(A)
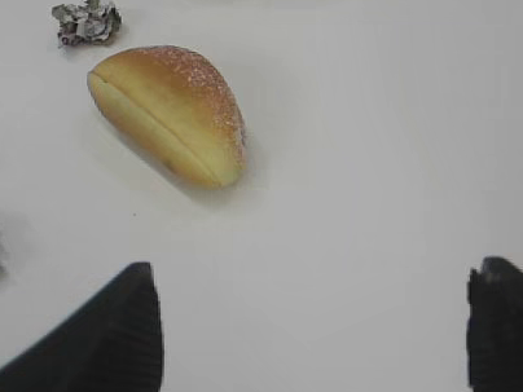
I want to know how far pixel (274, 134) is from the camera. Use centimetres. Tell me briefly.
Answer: 42.3cm, roughly.
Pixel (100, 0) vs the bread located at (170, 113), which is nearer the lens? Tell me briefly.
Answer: The bread located at (170, 113) is in front.
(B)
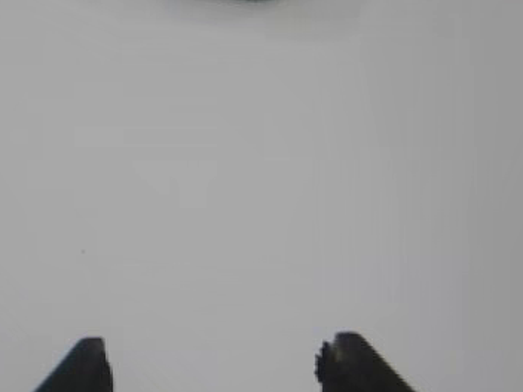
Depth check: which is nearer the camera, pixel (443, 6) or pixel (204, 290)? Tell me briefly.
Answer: Pixel (204, 290) is nearer.
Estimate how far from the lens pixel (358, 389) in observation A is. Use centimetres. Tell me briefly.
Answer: Somewhere near 33.1cm.
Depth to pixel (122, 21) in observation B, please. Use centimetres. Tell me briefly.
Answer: I'd say 49.0cm.
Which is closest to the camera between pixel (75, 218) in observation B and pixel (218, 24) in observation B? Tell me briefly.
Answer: That's pixel (75, 218) in observation B.
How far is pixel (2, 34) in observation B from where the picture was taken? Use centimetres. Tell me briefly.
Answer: 47.4cm or so.
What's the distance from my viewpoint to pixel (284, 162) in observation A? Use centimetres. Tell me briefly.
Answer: Roughly 41.0cm.
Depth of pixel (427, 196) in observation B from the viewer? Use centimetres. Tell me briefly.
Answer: Somewhere near 42.2cm.
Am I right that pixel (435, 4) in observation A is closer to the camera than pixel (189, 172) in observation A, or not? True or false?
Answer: false
